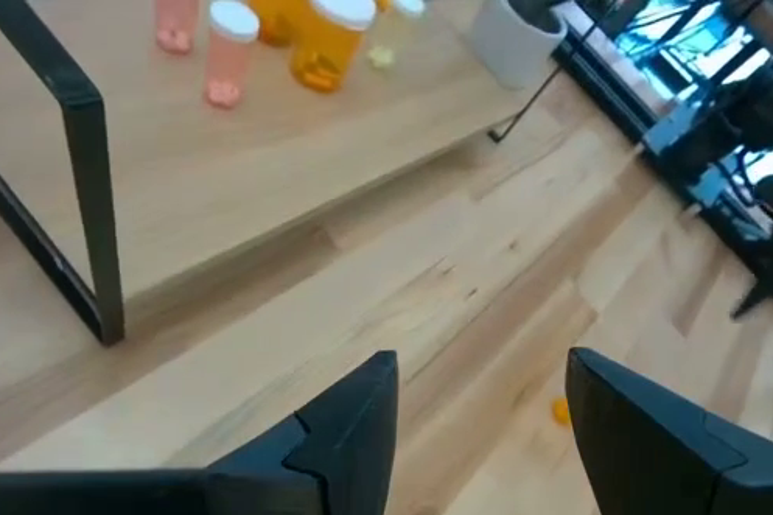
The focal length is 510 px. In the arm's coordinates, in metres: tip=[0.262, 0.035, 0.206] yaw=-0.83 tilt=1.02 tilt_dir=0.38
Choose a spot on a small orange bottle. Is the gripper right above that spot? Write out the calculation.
Small orange bottle: at (325, 31)
Where the gripper would land: (257, 512)
Offset right in the picture ≈ -0.031 m (measured parallel to the ground, though from here the point appears right of the landing spot)
Offset up in the picture ≈ 0.276 m
Picture right, in the arm's axes = (cos(yaw), sin(yaw)) = (cos(-0.83), sin(-0.83)) = (0.675, -0.738)
Picture up, in the arm's axes = (-sin(yaw), cos(yaw)) = (0.738, 0.675)
Move = offset right × picture right + offset up × picture up = -0.031 × (0.675, -0.738) + 0.276 × (0.738, 0.675) = (0.183, 0.209) m
Goal = tip + move = (0.262, 0.035) + (0.183, 0.209) = (0.445, 0.244) m
Distance to move = √(0.183² + 0.209²) = 0.278 m
Lined up (within 0.02 m)? 0.278 ≥ 0.02, so no
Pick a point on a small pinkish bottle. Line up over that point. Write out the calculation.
Small pinkish bottle: at (232, 39)
Where the gripper would land: (257, 512)
Offset right in the picture ≈ -0.079 m
Offset up in the picture ≈ 0.226 m
Picture right, in the arm's axes = (cos(yaw), sin(yaw)) = (cos(-0.83), sin(-0.83)) = (0.675, -0.738)
Picture up, in the arm's axes = (-sin(yaw), cos(yaw)) = (0.738, 0.675)
Move = offset right × picture right + offset up × picture up = -0.079 × (0.675, -0.738) + 0.226 × (0.738, 0.675) = (0.113, 0.211) m
Goal = tip + move = (0.262, 0.035) + (0.113, 0.211) = (0.375, 0.246) m
Distance to move = √(0.113² + 0.211²) = 0.239 m
Lined up to begin with (within 0.02 m)? 0.239 ≥ 0.02, so no
